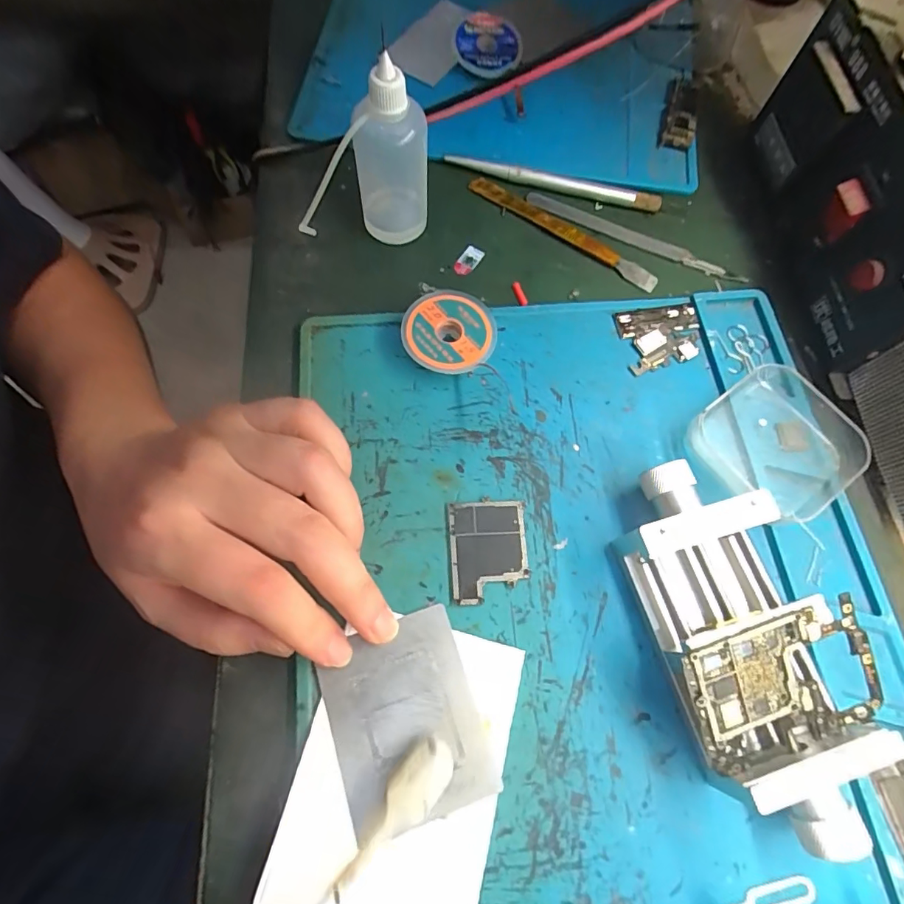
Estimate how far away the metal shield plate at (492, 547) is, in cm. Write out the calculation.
Opposite edges: (478, 501), (478, 603)
Actual size ≈ 4.4 cm
Size in pixels = 603 − 501 = 102 px
Focal length ≈ 480 px
Distance from the camera = focal length × actual size / size in pixels = 480 × 4.4 / 102 = 20.7 cm
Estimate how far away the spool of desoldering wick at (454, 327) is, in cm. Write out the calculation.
Opposite edges: (400, 332), (496, 332)
Actual size ≈ 4.8 cm
Size in pixels = 496 − 400 = 96 px
Distance from the camera = focal length × actual size / size in pixels = 480 × 4.8 / 96 = 24.0 cm
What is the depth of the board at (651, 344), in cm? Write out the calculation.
Opposite edges: (619, 336), (696, 313)
Actual size ≈ 4.1 cm
Size in pixels = √((696 − 619)² + (336 − 313)²) = 80 px
Distance from the camera = focal length × actual size / size in pixels = 480 × 4.1 / 80 = 24.6 cm
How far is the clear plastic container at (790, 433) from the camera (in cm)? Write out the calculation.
Opposite edges: (727, 389), (833, 500)
Actual size ≈ 7.1 cm
Size in pixels = √((833 − 727)² + (500 − 389)²) = 153 px
Distance from the camera = focal length × actual size / size in pixels = 480 × 7.1 / 153 = 22.3 cm
